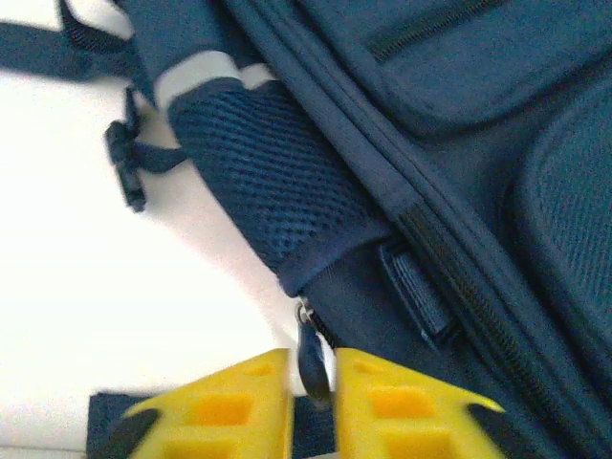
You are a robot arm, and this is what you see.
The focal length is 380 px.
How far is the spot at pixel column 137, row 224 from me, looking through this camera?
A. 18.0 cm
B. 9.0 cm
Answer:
A. 18.0 cm
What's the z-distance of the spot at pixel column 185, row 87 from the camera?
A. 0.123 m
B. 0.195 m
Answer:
A. 0.123 m
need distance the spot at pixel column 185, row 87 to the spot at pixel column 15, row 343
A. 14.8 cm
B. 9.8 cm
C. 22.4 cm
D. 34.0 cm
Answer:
A. 14.8 cm
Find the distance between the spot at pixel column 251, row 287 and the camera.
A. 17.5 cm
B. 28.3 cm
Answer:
A. 17.5 cm
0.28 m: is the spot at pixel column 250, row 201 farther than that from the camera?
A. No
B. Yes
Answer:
A. No
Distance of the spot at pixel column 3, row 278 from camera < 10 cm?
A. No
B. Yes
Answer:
A. No
